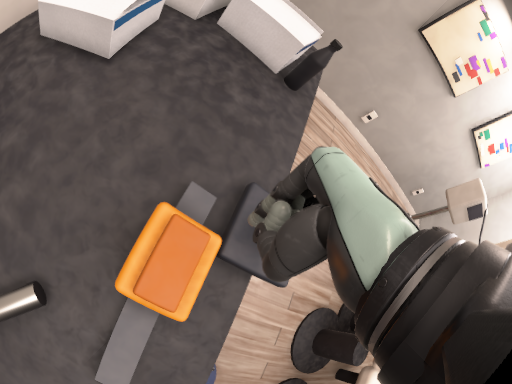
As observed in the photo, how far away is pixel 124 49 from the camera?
12.87 inches

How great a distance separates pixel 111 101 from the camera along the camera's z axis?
0.968 ft

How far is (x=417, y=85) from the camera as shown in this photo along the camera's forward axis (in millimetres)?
1671

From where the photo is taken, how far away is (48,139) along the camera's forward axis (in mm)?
217

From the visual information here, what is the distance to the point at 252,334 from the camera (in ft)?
3.75

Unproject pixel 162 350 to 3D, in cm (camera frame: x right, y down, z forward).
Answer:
(-14.2, 24.1, 23.7)

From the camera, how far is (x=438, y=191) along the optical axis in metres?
2.64

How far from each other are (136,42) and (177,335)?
0.59m

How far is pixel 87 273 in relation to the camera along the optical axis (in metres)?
0.22

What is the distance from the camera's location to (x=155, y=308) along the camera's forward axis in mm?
203

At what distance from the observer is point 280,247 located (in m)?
0.11

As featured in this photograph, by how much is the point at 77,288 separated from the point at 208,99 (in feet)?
1.39

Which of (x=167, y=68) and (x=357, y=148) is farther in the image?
(x=357, y=148)

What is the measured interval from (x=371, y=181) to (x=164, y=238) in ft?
0.70

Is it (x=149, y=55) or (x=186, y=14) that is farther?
(x=186, y=14)

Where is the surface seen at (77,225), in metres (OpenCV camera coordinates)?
(-0.256, 0.048, 0.226)

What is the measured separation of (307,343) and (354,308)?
168.2 cm

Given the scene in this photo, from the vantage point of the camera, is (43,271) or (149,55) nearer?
(43,271)

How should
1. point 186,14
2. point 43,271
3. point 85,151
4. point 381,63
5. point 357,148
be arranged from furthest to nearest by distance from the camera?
point 357,148, point 381,63, point 186,14, point 85,151, point 43,271

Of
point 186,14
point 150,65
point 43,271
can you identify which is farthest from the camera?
point 186,14

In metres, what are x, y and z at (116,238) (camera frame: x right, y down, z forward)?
(-0.202, 0.067, 0.256)

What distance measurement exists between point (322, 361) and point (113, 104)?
6.716 feet

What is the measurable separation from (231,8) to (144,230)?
63.5 cm
